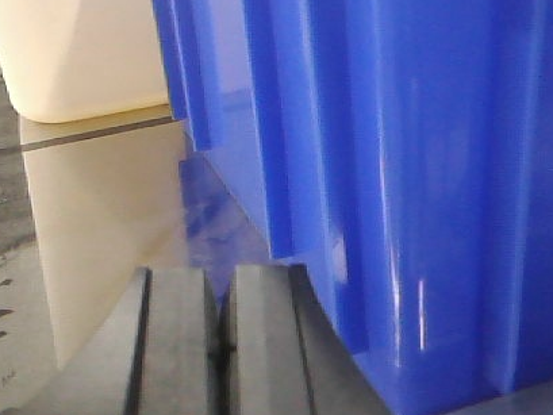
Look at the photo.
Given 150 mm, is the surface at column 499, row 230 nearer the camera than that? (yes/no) no
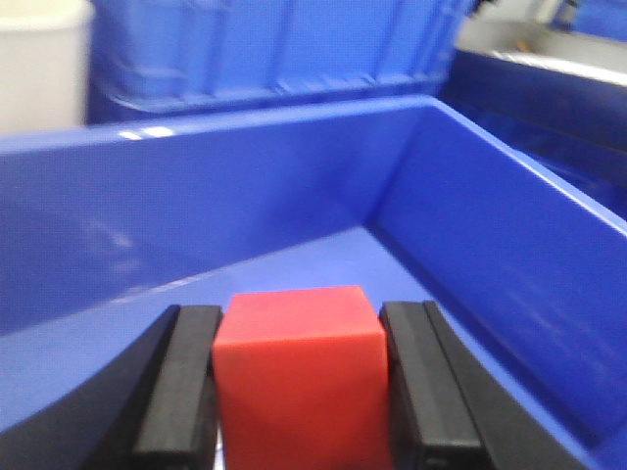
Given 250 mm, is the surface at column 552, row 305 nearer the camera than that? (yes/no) no
